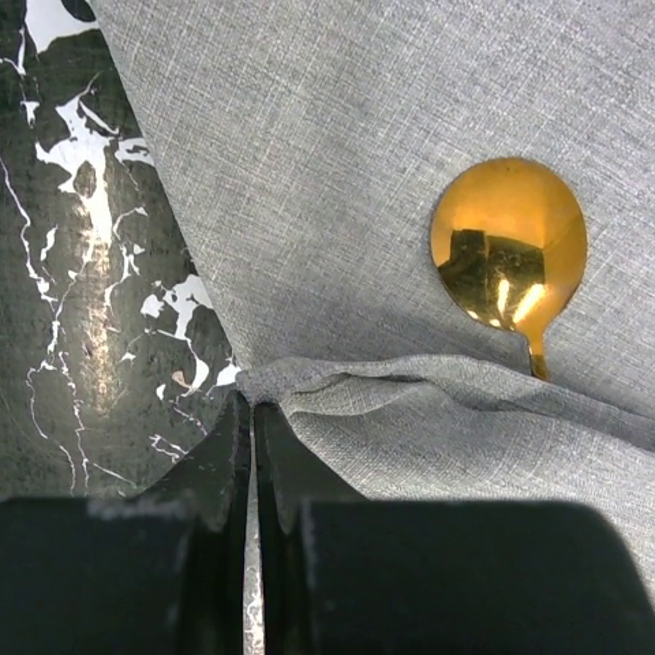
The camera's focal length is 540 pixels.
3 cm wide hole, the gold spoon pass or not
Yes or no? no
